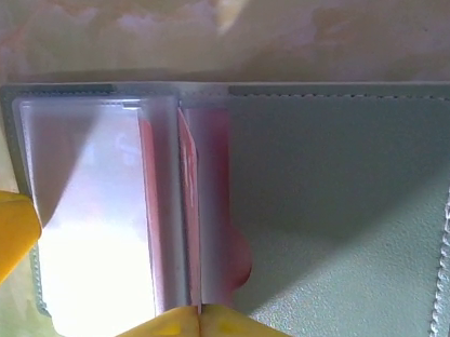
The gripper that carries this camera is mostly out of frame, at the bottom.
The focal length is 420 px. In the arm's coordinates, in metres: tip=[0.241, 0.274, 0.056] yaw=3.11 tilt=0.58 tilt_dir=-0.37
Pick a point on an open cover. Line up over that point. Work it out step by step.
Open cover: at (352, 228)
Spot straight below the gripper: (265, 259)
Offset right in the picture ≈ 0.024 m
Offset up in the picture ≈ 0.014 m
Picture right, in the arm's axes = (cos(yaw), sin(yaw)) = (cos(3.11), sin(3.11)) = (-1.000, 0.032)
Picture up, in the arm's axes = (-sin(yaw), cos(yaw)) = (-0.032, -1.000)
Move = offset right × picture right + offset up × picture up = 0.024 × (-1.000, 0.032) + 0.014 × (-0.032, -1.000) = (-0.024, -0.013) m
Goal = tip + move = (0.241, 0.274) + (-0.024, -0.013) = (0.217, 0.261) m
Length of the move = √((-0.024)² + (-0.013)²) = 0.027 m
Lined up already (within 0.02 m)? 0.027 ≥ 0.02, so no
